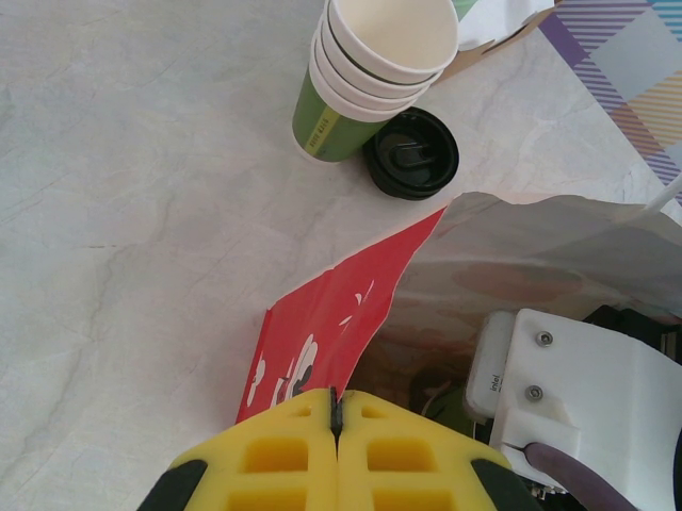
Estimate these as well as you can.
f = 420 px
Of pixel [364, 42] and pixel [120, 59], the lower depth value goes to pixel [364, 42].
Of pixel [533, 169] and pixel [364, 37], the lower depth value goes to pixel [364, 37].
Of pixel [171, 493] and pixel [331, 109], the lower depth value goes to pixel [171, 493].
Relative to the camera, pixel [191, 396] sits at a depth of 305 mm.
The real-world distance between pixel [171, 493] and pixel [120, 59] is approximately 391 mm.
